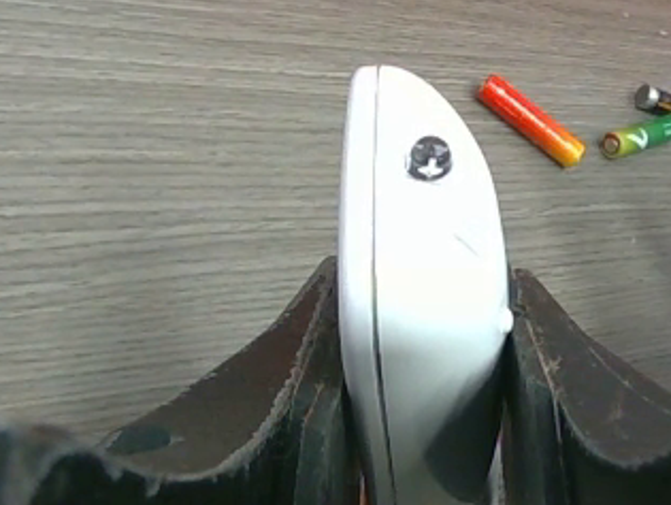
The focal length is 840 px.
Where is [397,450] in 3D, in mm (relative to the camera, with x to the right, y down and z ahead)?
(8, 25, 106)

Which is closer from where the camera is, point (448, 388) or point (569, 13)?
point (448, 388)

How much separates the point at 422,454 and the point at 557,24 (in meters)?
0.26

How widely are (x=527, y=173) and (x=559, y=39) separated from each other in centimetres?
7.4

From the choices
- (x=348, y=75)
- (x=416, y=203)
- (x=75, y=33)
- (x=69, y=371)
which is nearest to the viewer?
(x=416, y=203)

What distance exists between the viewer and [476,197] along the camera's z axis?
0.10 metres

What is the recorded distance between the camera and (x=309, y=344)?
0.11m

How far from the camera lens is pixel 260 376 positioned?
98 mm

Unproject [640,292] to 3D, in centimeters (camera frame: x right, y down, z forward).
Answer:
(10.4, 1.4, 27.8)

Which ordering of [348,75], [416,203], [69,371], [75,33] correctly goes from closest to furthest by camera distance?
[416,203] → [69,371] → [75,33] → [348,75]

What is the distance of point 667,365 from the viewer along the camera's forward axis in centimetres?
26.9

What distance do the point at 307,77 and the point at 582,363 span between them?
181 mm

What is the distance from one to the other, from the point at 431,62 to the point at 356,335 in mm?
204

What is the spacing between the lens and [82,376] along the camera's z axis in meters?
0.20

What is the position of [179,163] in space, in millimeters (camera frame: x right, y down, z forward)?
(-41, -24, 231)

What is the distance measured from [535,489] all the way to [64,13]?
201mm

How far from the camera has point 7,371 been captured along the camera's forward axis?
19.2cm

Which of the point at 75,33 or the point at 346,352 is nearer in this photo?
the point at 346,352

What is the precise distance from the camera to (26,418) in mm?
190

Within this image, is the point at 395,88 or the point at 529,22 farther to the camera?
the point at 529,22

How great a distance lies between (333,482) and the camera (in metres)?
0.10

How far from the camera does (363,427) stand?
4.13 inches

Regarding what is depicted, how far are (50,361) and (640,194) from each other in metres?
0.21
